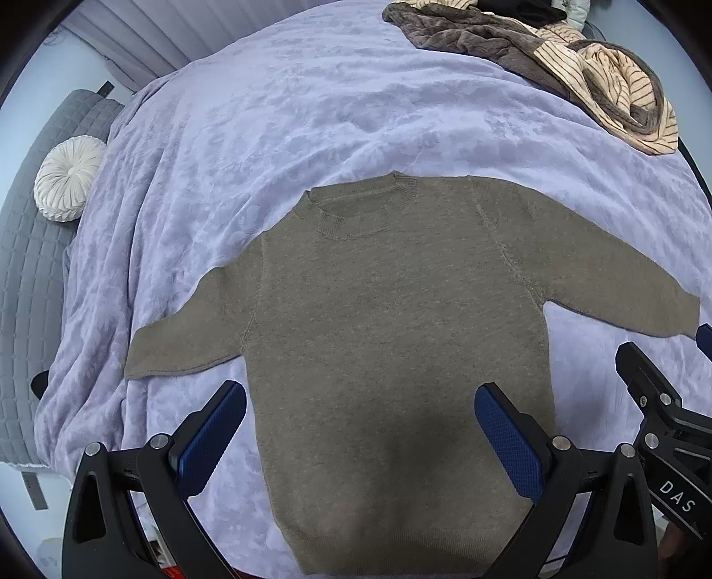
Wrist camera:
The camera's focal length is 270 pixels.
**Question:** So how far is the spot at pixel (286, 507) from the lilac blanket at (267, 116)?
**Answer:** About 72.8 cm

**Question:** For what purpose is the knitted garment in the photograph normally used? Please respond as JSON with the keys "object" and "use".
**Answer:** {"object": "sweater", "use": "worn on the upper body for warmth"}

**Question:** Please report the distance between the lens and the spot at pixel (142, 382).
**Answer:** About 41.4 cm

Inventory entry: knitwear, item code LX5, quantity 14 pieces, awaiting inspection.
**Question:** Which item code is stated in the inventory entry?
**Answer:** The item code stated in the inventory entry is LX5.

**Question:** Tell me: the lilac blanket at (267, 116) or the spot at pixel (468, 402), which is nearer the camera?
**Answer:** The spot at pixel (468, 402)

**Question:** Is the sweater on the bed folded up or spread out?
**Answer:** Spread out flat

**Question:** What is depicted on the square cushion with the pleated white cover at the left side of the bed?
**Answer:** The pleated white cushion is round rather than square, and no picture is visible on it.

